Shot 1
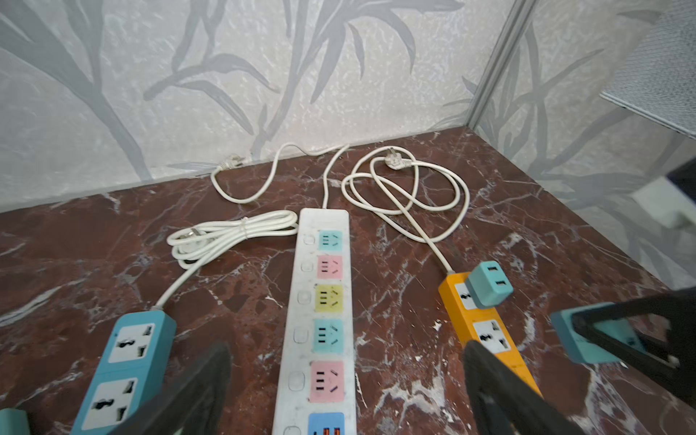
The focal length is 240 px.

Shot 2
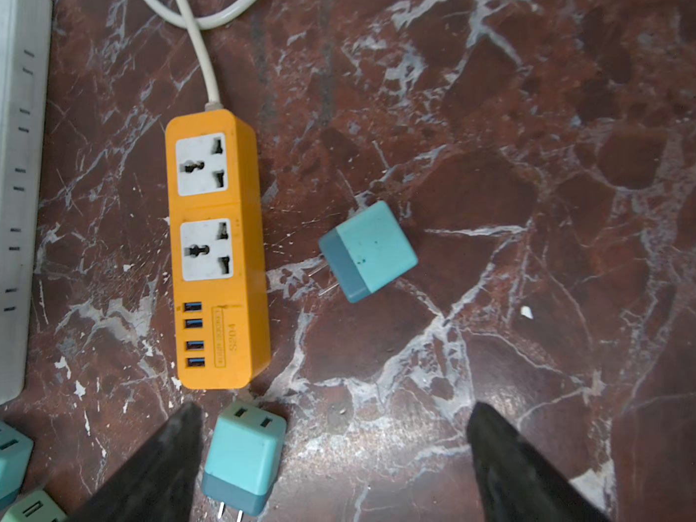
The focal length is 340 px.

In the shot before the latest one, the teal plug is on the right.
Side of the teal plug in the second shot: left.
